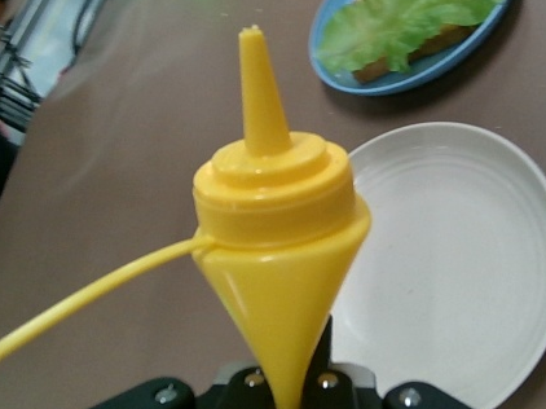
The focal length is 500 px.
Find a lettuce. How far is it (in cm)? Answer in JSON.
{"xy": [401, 9], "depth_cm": 40.3}
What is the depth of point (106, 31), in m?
0.920
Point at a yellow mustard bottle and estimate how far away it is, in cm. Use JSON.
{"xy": [282, 216], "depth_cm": 11.1}
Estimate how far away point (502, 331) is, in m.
0.273
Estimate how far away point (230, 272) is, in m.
0.110
